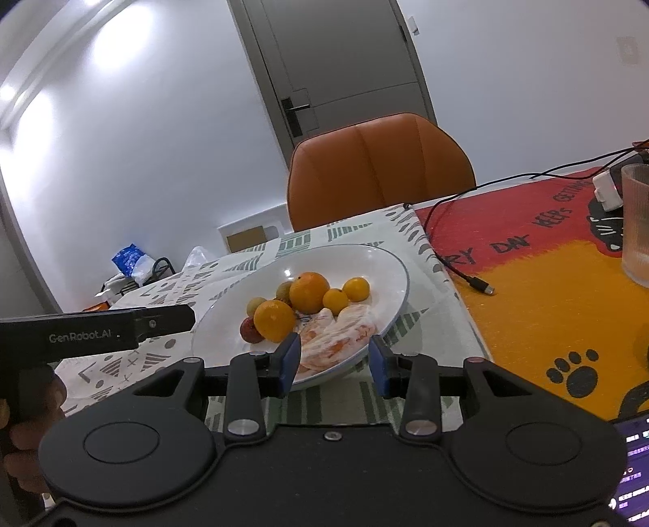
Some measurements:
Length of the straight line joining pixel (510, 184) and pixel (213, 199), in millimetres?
About 1638 millimetres.
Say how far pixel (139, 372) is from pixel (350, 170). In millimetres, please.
Around 649 millimetres, point to point.
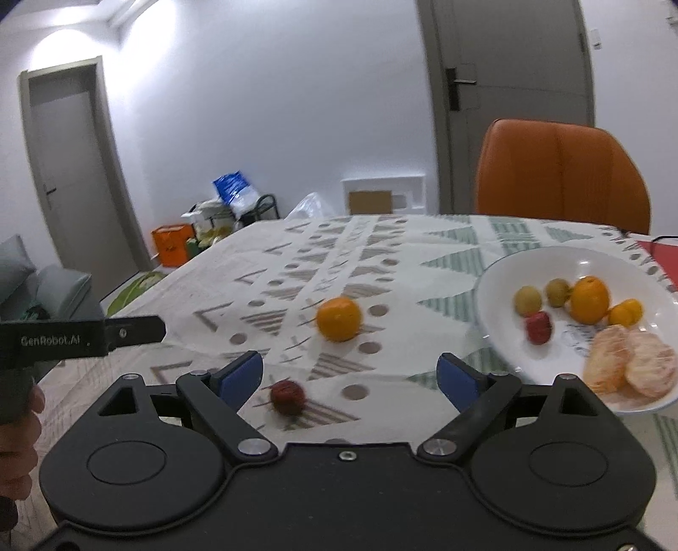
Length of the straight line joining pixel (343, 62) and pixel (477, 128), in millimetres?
About 780 millimetres.
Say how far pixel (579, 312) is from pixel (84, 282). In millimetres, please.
Around 1692 millimetres, point to point.
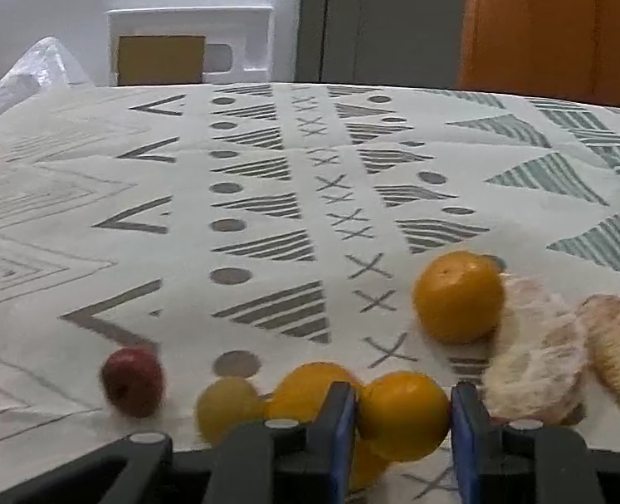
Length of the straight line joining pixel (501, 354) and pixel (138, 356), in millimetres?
About 141 millimetres.
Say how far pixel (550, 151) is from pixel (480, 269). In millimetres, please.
Around 210 millimetres, point to point.
